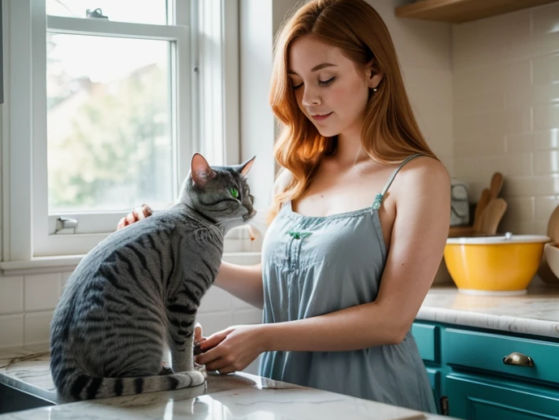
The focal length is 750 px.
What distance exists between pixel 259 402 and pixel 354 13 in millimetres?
955

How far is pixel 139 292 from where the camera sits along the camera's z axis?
48.2 inches

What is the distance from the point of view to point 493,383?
80.5 inches

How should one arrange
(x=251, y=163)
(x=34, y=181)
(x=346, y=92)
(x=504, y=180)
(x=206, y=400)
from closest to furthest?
(x=206, y=400), (x=251, y=163), (x=346, y=92), (x=34, y=181), (x=504, y=180)

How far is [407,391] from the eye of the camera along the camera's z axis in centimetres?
164

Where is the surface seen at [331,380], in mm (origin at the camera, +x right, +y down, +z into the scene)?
(115, 376, 1647)

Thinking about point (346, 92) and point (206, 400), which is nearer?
point (206, 400)

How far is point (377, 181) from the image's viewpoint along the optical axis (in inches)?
68.5

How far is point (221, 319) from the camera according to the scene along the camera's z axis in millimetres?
2424

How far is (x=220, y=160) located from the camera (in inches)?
103

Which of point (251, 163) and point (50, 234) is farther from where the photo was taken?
point (50, 234)

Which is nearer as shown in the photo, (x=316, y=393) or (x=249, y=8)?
(x=316, y=393)

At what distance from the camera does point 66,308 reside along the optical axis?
4.06ft

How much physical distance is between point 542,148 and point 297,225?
128cm

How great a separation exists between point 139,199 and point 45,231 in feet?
1.24

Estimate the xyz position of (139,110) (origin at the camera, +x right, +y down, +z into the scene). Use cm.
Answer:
(-48, -34, 255)

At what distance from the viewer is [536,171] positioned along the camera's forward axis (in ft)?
8.77

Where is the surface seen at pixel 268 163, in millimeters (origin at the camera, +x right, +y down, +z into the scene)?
(-36, -156, 2527)

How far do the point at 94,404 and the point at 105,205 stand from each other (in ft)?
4.49

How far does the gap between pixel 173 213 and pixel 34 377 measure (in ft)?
1.67

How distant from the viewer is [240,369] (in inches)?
56.4

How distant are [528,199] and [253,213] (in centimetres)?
159

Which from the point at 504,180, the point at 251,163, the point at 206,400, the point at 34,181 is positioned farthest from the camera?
the point at 504,180
